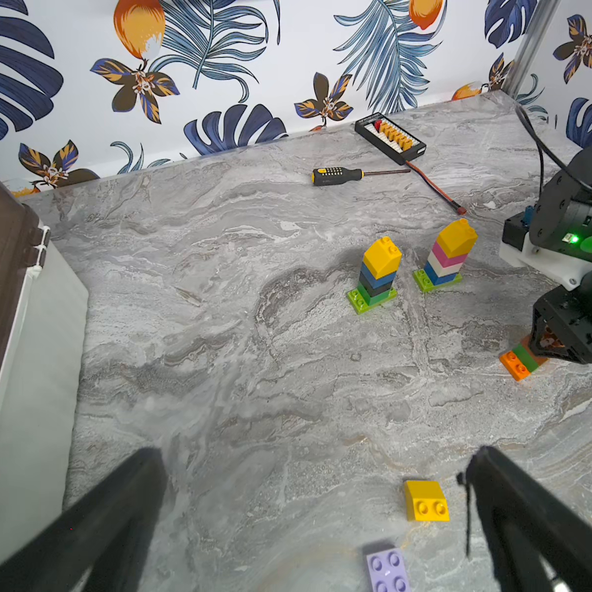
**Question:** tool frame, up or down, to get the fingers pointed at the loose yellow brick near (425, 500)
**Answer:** The gripper should go down.

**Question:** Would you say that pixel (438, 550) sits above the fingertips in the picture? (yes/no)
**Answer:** No.

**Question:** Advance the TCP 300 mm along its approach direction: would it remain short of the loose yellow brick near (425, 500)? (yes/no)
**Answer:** no

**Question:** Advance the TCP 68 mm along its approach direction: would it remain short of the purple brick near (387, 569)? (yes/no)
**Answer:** yes

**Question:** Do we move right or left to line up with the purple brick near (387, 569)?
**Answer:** Right, as far as I can tell.

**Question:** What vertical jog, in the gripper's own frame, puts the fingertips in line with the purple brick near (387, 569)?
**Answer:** The gripper should go 251 mm down.

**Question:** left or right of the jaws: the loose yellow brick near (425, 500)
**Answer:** My answer: right.

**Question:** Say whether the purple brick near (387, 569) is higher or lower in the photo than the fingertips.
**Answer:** In the photo, the purple brick near (387, 569) appears lower than the fingertips.

